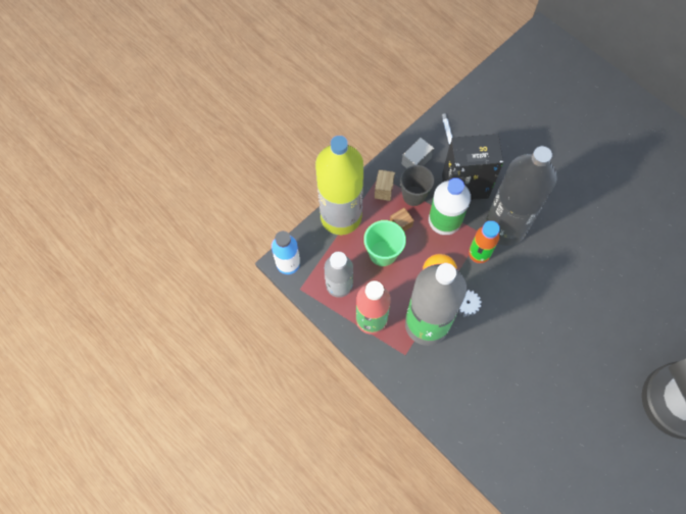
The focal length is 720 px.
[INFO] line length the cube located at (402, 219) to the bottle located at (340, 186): 0.8 ft
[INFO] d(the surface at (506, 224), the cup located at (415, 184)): 0.7 ft
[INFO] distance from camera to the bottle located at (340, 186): 4.3 ft
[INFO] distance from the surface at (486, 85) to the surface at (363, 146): 2.9 ft
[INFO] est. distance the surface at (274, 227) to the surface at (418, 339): 3.5 ft
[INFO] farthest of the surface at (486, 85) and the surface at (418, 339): The surface at (486, 85)
